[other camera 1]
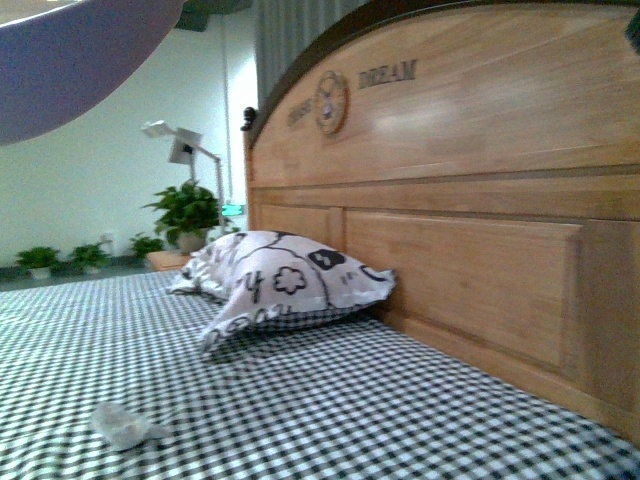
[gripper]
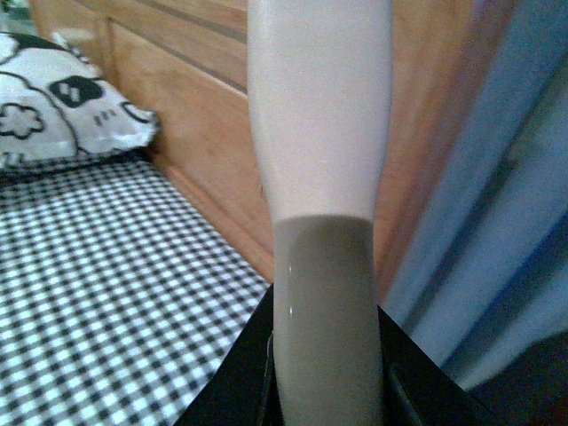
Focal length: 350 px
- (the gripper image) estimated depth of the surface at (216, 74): 20.6 inches.
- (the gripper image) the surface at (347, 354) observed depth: 2.7 inches.
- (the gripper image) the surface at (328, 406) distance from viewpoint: 2.6 inches.
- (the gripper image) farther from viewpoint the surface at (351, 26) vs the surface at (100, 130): The surface at (100, 130).
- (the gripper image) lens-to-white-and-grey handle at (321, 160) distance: 3.2 inches.
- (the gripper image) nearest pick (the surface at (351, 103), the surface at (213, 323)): The surface at (351, 103).
